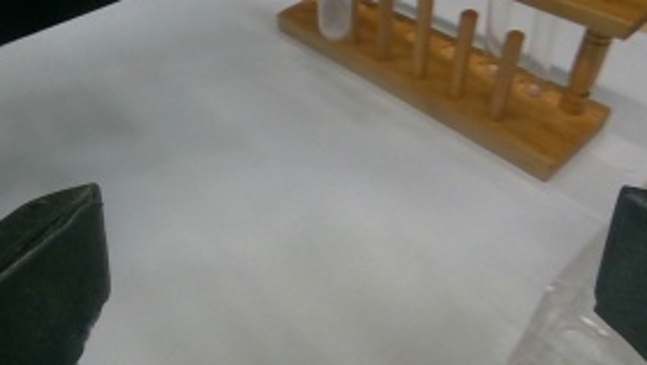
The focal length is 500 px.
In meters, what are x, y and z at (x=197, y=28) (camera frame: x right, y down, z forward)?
(-0.108, -0.131, 0.421)

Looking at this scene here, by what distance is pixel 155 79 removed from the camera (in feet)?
1.223

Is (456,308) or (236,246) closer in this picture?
(456,308)

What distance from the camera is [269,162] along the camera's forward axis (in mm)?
308

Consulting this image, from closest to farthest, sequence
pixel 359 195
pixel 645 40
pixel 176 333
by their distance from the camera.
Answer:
pixel 176 333 → pixel 359 195 → pixel 645 40

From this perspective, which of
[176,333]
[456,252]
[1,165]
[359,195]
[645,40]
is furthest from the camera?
[645,40]

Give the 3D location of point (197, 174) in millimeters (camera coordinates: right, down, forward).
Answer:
(-77, -5, 303)

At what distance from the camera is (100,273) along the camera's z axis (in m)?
0.082

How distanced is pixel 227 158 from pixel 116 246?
85mm

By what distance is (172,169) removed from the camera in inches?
12.06

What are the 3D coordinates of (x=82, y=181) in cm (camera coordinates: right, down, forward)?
(-14.9, -0.1, 30.2)

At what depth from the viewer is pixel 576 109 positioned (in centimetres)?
30.2

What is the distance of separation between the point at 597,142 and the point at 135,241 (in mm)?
277

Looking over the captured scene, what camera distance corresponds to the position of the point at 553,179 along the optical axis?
0.292 m

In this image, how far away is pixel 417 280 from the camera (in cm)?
24.9

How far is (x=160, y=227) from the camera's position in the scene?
0.276 m

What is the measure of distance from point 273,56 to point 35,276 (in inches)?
13.43

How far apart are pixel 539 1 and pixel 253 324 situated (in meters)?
0.221

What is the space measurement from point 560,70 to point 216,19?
0.908 feet

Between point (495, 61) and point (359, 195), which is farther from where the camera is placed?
point (495, 61)

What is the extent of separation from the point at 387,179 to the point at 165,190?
0.131 m

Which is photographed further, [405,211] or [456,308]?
[405,211]

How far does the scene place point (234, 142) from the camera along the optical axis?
0.322m
